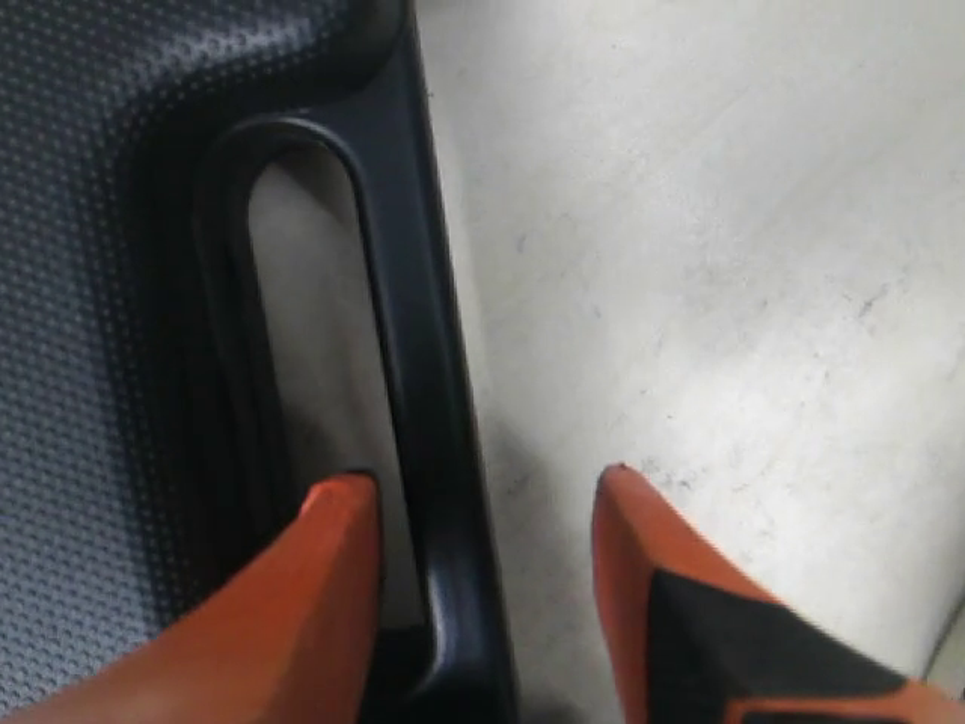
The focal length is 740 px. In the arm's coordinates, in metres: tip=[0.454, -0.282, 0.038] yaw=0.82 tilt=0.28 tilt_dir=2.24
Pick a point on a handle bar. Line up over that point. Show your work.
Handle bar: at (410, 288)
Spot straight below the gripper: (489, 524)
Offset right in the image ≈ -0.014 m
Offset up in the image ≈ 0.038 m
Image right, in the arm's axes = (cos(yaw), sin(yaw)) = (cos(0.82), sin(0.82)) = (0.682, 0.731)
Image up, in the arm's axes = (-sin(yaw), cos(yaw)) = (-0.731, 0.682)
Move = offset right × image right + offset up × image up = -0.014 × (0.682, 0.731) + 0.038 × (-0.731, 0.682) = (-0.037, 0.016) m
New position = tip + move = (0.454, -0.282) + (-0.037, 0.016) = (0.417, -0.266) m
Length of the move = √((-0.037)² + 0.016²) = 0.040 m
Lined up before the move (within 0.02 m)? 0.040 ≥ 0.02, so no
